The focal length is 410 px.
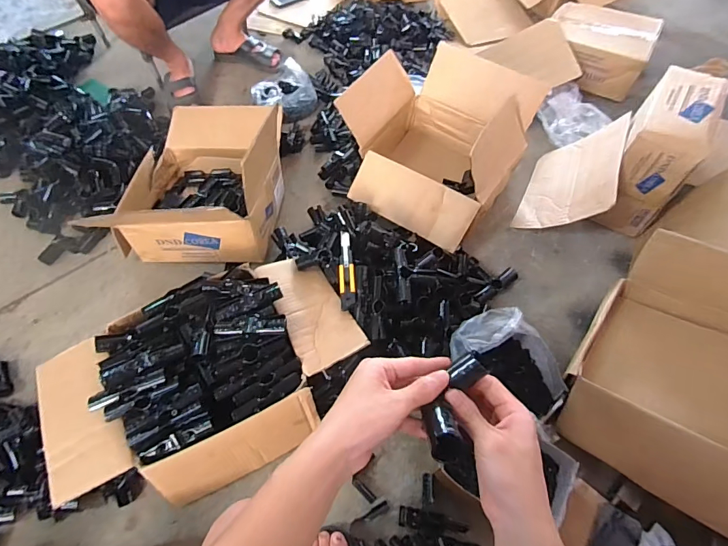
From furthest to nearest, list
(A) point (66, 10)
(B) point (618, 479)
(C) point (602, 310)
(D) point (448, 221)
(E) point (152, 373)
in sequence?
(A) point (66, 10), (D) point (448, 221), (C) point (602, 310), (B) point (618, 479), (E) point (152, 373)

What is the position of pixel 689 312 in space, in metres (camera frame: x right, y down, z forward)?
(0.668, 0.081, 0.877)

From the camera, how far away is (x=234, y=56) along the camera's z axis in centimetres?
143.7

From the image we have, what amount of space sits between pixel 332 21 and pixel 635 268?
133.1cm

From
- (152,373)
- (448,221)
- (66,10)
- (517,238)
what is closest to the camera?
(152,373)

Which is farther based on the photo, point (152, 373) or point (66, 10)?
point (66, 10)

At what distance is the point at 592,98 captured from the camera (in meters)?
1.433

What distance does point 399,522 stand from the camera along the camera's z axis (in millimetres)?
748

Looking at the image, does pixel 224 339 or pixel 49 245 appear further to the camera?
pixel 49 245

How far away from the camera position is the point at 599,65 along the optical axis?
137.9 centimetres

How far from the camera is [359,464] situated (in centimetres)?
36.4

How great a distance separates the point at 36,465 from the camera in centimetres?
74.4

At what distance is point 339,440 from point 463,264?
2.351ft

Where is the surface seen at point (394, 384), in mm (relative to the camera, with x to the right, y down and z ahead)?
(30, 110, 410)

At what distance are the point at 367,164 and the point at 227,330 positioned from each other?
0.540 metres

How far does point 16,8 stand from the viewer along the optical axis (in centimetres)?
167.8

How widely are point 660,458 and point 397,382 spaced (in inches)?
23.28

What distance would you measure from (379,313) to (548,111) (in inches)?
38.43

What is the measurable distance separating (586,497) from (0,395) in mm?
1165

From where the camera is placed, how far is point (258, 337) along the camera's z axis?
74.7 centimetres

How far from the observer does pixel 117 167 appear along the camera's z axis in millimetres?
1083

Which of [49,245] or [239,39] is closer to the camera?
[49,245]

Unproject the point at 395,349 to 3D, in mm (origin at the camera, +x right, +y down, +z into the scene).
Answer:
(63, 154, 831)
